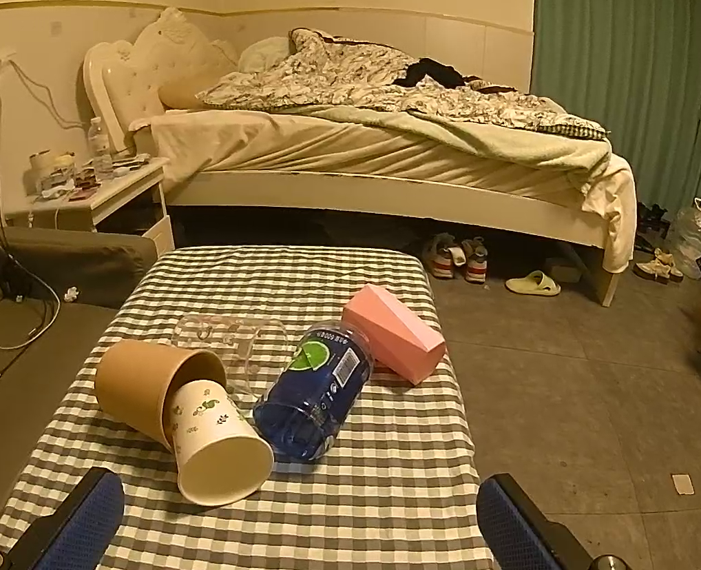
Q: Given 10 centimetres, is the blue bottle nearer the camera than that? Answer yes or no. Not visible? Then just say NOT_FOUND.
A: no
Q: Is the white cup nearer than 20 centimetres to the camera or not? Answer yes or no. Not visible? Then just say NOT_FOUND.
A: no
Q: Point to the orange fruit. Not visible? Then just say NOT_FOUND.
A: NOT_FOUND
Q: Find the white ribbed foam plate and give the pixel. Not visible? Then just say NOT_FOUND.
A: NOT_FOUND
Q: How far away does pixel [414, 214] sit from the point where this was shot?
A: around 151.2 centimetres
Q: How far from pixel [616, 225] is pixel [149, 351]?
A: around 162.3 centimetres
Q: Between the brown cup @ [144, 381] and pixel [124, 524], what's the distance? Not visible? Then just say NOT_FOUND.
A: around 11.4 centimetres
